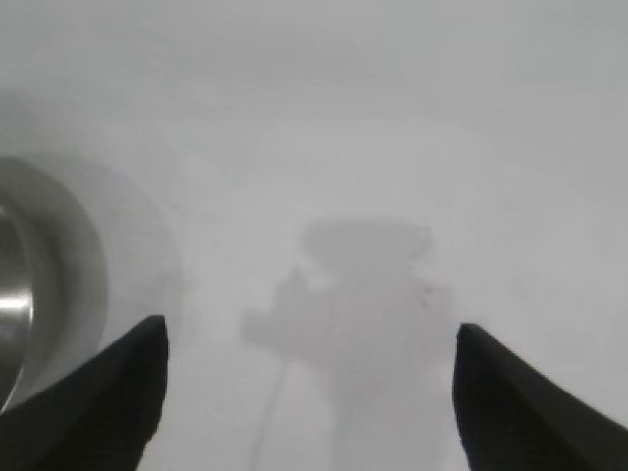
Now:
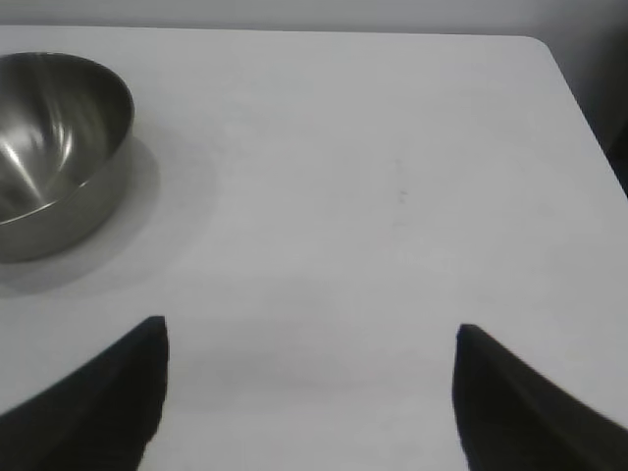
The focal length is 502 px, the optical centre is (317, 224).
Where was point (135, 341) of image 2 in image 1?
on the gripper
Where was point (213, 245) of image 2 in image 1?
[218, 385]
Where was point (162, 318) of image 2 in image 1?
on the gripper
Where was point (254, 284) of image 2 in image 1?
[258, 435]
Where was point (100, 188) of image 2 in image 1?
hidden
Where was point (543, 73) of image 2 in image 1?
[587, 117]
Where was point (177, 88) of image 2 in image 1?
[170, 153]
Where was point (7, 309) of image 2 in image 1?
out of view
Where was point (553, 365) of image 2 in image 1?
out of view
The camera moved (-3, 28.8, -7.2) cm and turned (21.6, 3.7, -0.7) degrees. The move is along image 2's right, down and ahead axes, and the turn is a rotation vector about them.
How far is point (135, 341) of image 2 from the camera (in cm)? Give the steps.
Match in image 1: it moves with the camera, so can't triangulate
Depth by eye ≈ 10.5 cm
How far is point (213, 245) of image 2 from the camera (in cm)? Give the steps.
Match in image 1: (218, 385)
Lens distortion: small
Without the rotation = (218, 385) rotated by (-21.6, -3.7, 0.7) degrees = (152, 640)
Disparity in y = 640 - 245 = 395 px
Pixels from centre = 640 - 224 = 416 px
Depth = (focal length × move down - pixels from centre × move ahead) / disparity = (502 × 28.8 - 416 × (-7.2)) / 395 = (14457.6 - (-2995.2)) / 395 = 17452.8 / 395 = 44.2 cm
